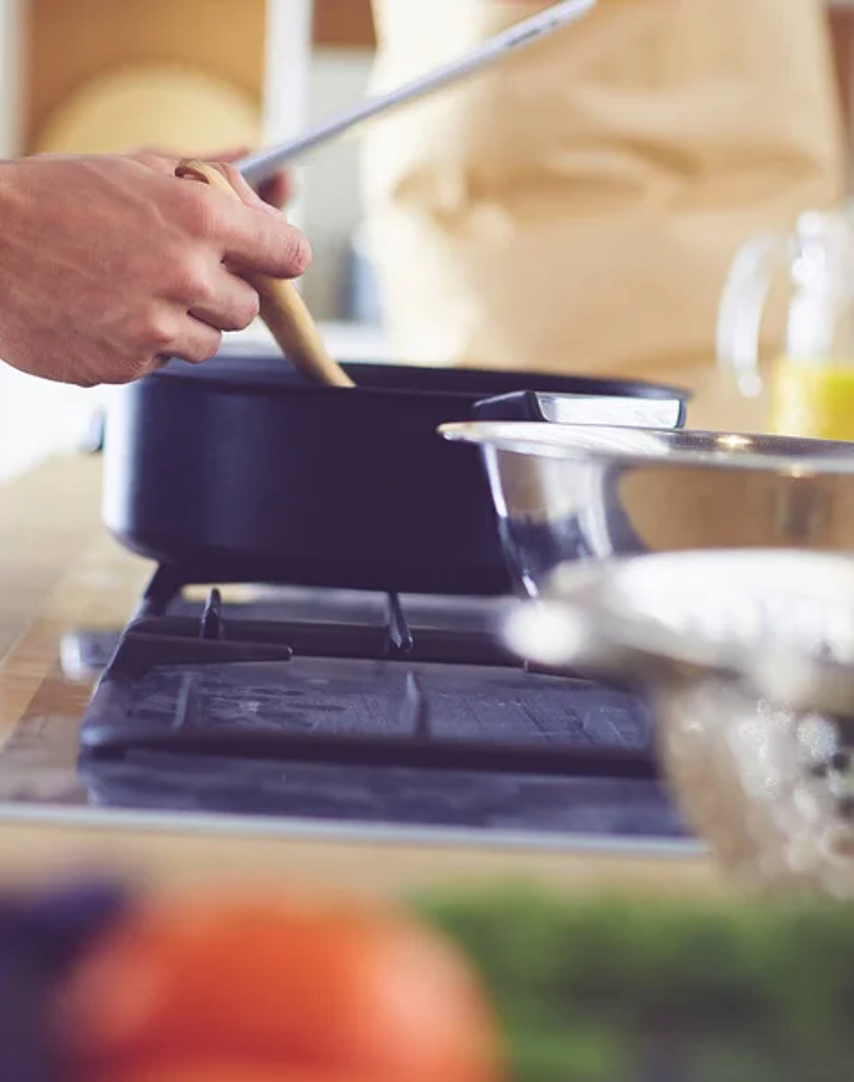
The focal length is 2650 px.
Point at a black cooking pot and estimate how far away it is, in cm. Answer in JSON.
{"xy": [330, 469], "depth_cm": 101.7}
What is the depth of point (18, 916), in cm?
59.8
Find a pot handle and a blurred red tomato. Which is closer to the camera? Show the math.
Pot handle: at (582, 410), depth ≈ 98.3 cm
Blurred red tomato: at (283, 992), depth ≈ 56.3 cm
Depths: 56.3 < 98.3
Answer: blurred red tomato
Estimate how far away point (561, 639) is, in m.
0.70
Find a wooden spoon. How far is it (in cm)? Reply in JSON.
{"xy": [281, 303], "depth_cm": 106.4}
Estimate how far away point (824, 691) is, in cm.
72.0
